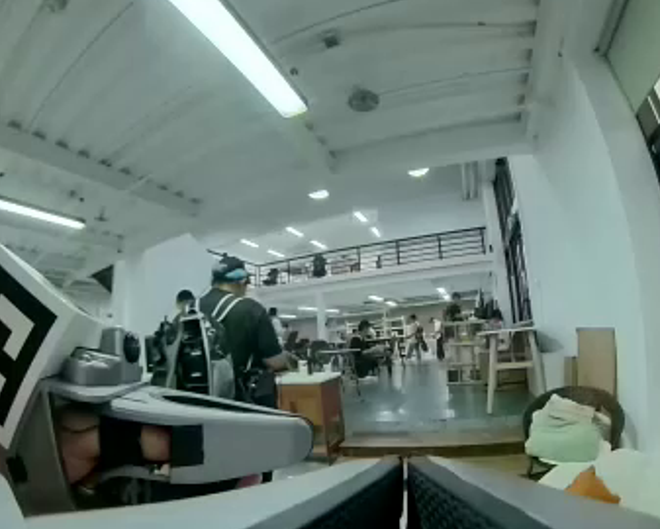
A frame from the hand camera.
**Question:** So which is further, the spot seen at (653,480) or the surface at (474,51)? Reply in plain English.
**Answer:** Seen from the camera, of the spot seen at (653,480) and the surface at (474,51) the further one is the surface at (474,51).

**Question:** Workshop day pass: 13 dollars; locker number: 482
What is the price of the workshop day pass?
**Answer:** The workshop day pass costs 13 dollars.

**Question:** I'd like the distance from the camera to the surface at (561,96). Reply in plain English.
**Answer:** The z-distance from the camera to the surface at (561,96) is 1.48m.

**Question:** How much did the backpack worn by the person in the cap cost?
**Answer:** The photo can't show what the backpack cost.

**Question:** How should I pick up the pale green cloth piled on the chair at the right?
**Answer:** Gather it gently from underneath with a soft grip so it doesn't slip or drag the other fabric along.

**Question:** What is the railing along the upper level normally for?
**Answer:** Keeping people from falling off

